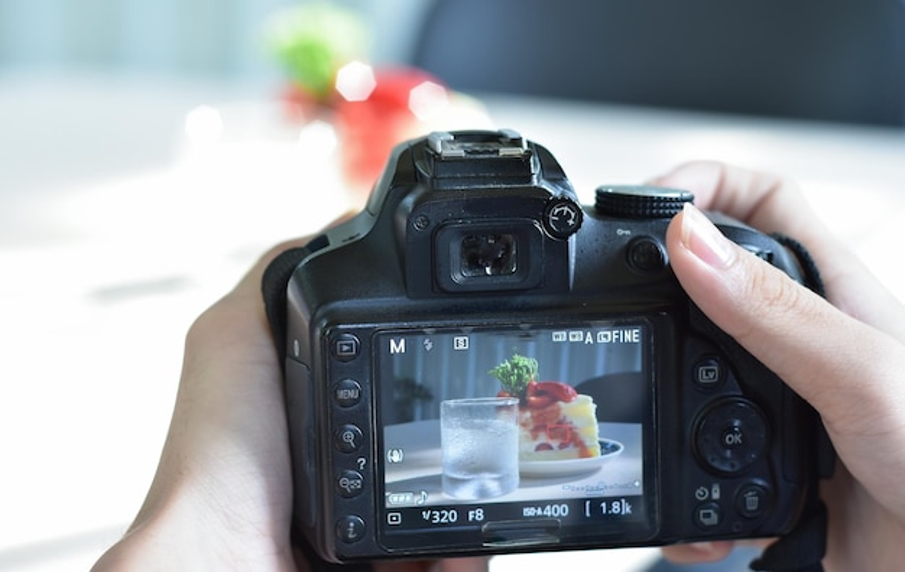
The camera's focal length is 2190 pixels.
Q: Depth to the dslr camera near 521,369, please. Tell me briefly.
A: The dslr camera near 521,369 sits about 49.4 cm away.
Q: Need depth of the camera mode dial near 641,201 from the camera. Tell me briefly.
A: Close to 50.7 cm.
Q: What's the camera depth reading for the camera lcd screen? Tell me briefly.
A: 49.8 cm or so.
